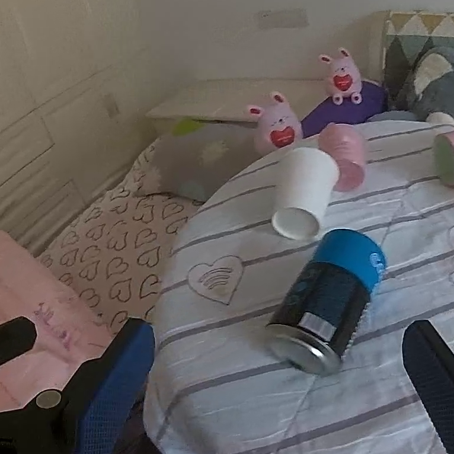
Suppose the blue-and-black metal cup and a cup placed at the exact middle of the image trade positions. Which way does the cup travel, right or left?

right

If the blue-and-black metal cup gets towed away from the middle of the image, which side goes first, left or right?

right

